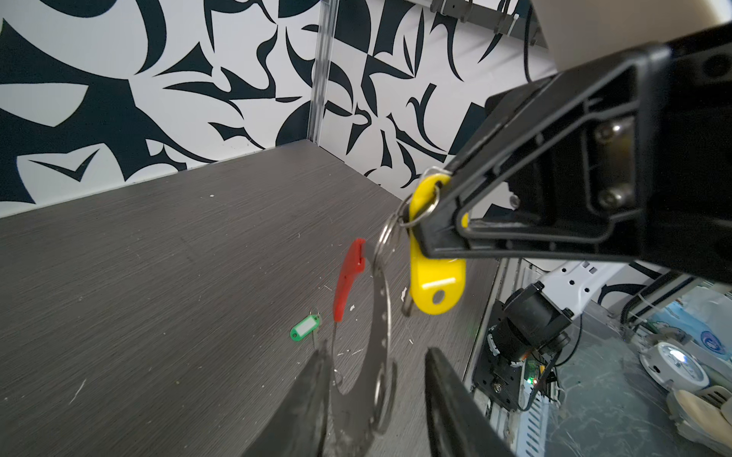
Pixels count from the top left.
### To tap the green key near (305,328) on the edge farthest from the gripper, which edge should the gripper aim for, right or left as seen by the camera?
left

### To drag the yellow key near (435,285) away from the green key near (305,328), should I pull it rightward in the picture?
yes

